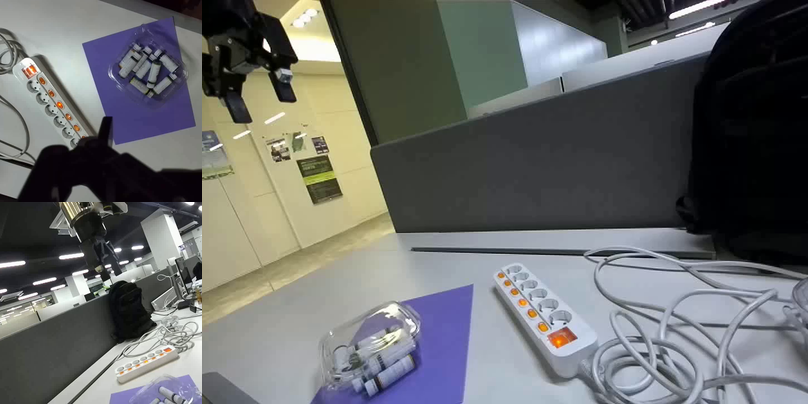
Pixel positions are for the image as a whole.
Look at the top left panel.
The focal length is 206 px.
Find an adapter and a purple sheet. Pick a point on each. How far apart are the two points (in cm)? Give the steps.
Adapter: pixel (55, 106), depth ≈ 60.5 cm
Purple sheet: pixel (145, 121), depth ≈ 63.5 cm
Difference in the image plane ≈ 27.3 cm
Depth difference = 63.5 - 60.5 = 3.0 cm
Straight-line distance = √(difference in the image plane² + depth difference²) = √(27.3² + 3.0²) = 27.5 cm
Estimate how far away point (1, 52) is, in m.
0.60
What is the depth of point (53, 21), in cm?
56.9
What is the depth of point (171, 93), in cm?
59.7
